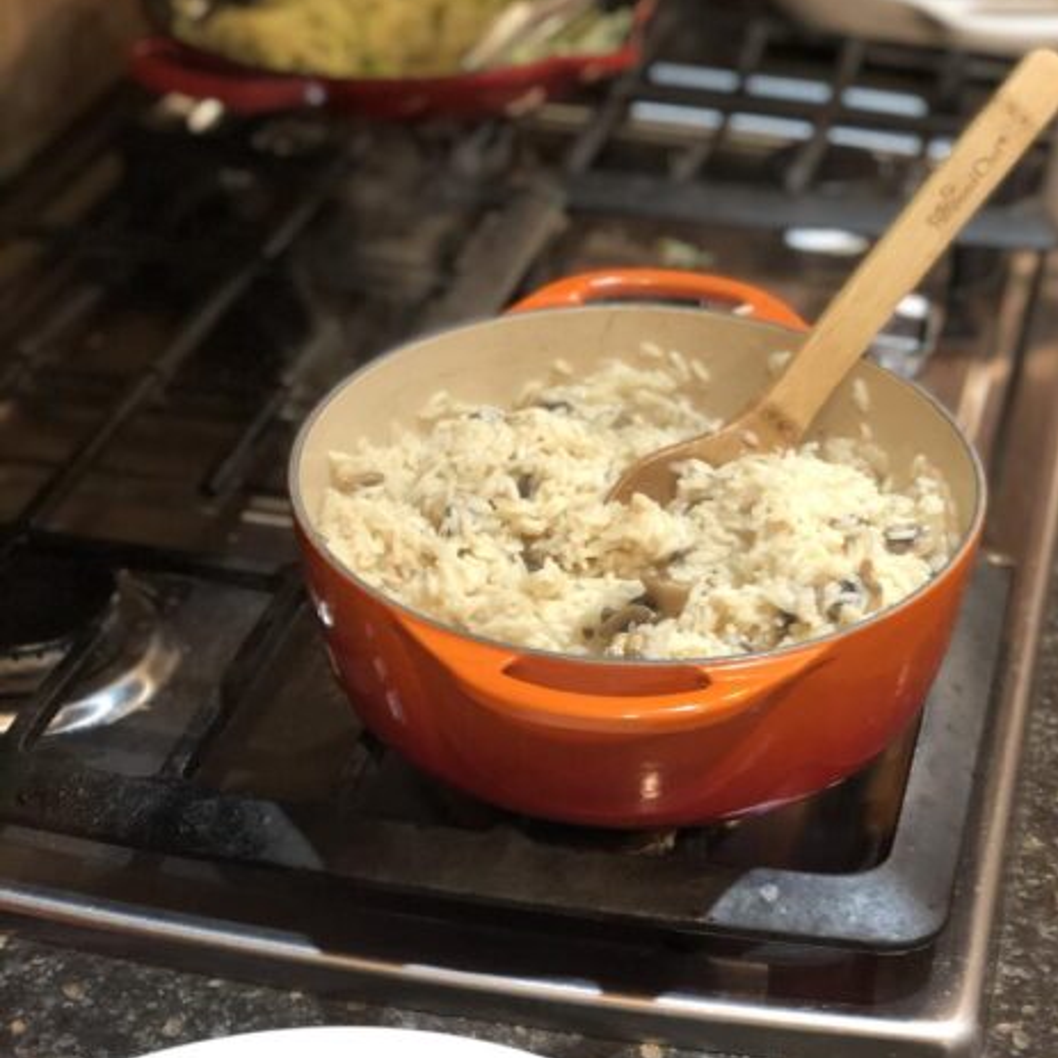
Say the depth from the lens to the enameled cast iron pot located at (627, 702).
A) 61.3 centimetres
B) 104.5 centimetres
B) 104.5 centimetres
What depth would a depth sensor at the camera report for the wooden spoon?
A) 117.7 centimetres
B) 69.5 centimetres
A) 117.7 centimetres
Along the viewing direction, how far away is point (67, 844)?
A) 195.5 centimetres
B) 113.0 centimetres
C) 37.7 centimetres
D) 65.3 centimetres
B) 113.0 centimetres
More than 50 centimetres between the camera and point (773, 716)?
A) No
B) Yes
B) Yes
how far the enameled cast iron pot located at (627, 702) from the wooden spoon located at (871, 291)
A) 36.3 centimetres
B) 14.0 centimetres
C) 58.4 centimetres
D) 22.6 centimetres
D) 22.6 centimetres
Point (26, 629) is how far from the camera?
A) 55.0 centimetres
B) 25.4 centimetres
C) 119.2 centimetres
C) 119.2 centimetres
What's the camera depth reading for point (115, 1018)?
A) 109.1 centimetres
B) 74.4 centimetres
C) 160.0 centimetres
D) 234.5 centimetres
A) 109.1 centimetres
